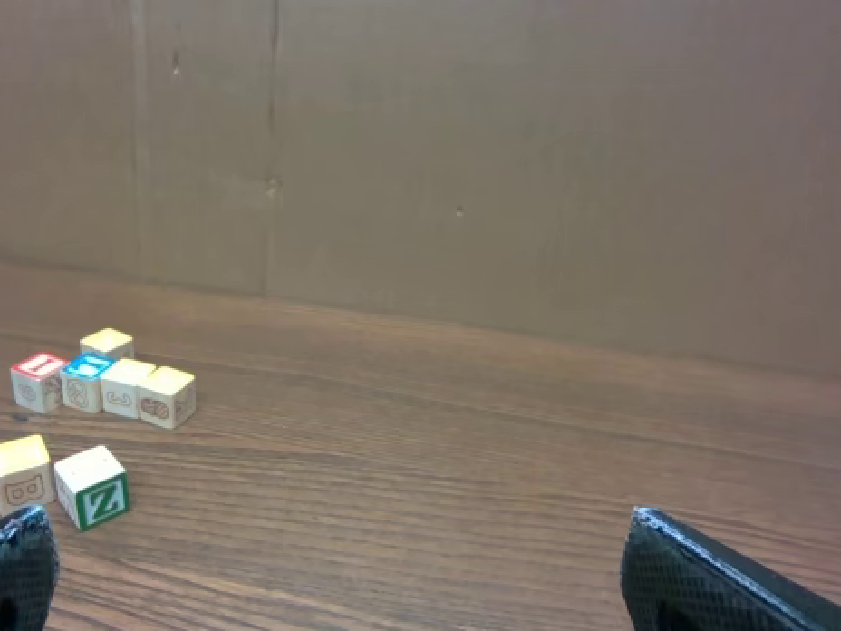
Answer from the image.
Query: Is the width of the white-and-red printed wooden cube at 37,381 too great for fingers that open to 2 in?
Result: no
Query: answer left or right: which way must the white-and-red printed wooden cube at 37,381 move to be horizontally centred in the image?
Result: right
